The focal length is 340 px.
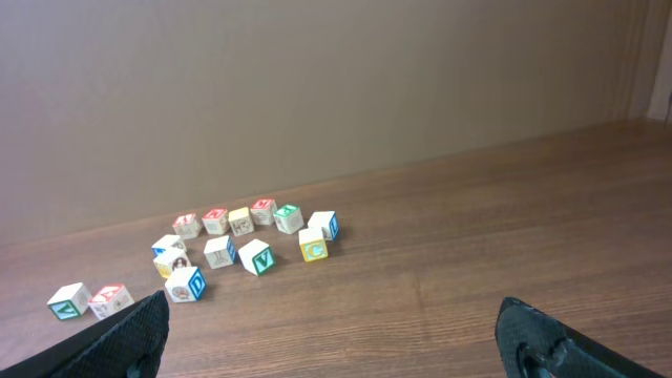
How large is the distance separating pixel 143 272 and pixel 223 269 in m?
0.135

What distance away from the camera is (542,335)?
7.4 cm

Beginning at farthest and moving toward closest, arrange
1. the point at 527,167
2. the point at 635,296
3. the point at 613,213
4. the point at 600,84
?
the point at 600,84 > the point at 527,167 > the point at 613,213 > the point at 635,296

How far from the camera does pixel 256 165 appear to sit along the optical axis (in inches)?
24.49

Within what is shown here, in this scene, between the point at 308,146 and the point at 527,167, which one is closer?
the point at 527,167

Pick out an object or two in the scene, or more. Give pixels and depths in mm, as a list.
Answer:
- cubes [255,258]: 418 mm
- plain wall [314,85]: 560 mm

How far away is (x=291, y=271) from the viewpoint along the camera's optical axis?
1.366ft

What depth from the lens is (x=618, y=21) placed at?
52.4 cm

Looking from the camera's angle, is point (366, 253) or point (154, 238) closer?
point (366, 253)

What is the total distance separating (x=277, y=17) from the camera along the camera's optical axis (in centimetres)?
51.4

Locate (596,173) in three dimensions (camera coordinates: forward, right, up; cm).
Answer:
(46.1, 36.1, 1.9)

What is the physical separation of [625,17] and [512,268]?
0.472 metres

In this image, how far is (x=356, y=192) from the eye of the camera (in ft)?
1.858

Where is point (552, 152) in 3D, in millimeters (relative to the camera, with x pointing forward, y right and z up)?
(543, 353, 57)

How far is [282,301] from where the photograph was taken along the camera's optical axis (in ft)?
1.218

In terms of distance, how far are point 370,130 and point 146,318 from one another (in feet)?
1.775

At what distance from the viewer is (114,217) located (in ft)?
2.189

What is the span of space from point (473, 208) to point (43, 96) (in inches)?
27.61
